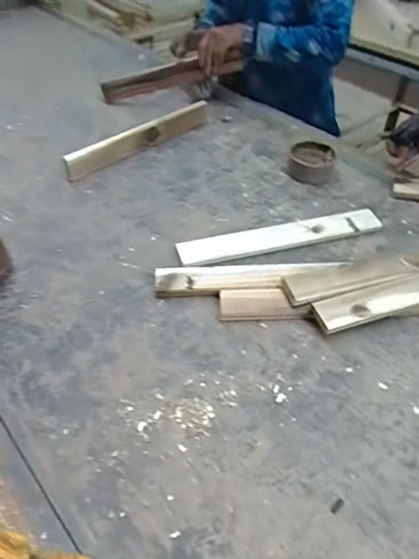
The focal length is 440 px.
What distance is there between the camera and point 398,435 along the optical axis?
54.2 centimetres

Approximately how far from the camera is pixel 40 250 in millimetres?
732

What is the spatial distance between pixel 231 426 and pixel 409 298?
12.61 inches

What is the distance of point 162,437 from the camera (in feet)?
1.755

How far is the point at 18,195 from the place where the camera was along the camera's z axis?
87.6 cm

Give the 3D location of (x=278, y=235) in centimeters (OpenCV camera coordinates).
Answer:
(11.5, -7.3, 74.7)

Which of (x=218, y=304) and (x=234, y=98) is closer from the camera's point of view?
(x=218, y=304)

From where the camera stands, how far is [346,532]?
47.0 centimetres

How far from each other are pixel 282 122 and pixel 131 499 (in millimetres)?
823

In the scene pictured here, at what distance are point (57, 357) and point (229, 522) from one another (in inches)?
12.10

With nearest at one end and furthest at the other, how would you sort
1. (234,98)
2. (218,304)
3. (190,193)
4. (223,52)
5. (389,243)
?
(218,304) < (389,243) < (190,193) < (223,52) < (234,98)

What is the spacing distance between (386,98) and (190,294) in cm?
210.5

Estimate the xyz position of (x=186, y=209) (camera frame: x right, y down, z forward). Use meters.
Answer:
(-0.044, -0.133, 0.840)

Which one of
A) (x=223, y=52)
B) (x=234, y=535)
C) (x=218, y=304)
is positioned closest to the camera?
(x=234, y=535)

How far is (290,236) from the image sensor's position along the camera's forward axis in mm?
747

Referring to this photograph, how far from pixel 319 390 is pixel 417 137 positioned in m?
0.571

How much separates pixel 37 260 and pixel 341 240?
19.88 inches

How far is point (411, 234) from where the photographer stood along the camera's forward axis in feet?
2.546

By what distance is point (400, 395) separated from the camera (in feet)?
1.891

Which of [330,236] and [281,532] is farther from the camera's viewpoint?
[330,236]

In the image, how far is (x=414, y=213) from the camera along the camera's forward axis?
0.818 metres

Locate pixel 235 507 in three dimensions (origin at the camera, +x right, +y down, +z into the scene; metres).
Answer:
(0.028, 0.248, 0.485)

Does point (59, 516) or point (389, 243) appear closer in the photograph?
point (59, 516)
